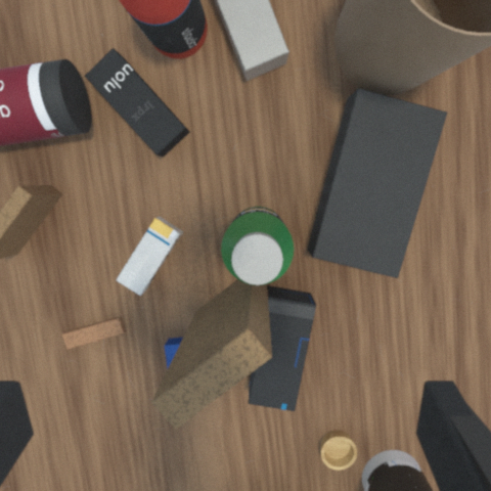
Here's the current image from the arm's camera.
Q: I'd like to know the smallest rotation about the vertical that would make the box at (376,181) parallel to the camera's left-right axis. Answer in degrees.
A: 76 degrees
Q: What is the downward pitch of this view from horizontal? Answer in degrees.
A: 82 degrees
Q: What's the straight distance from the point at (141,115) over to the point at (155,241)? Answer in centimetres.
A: 10.4 cm
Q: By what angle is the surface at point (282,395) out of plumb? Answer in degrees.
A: 90 degrees
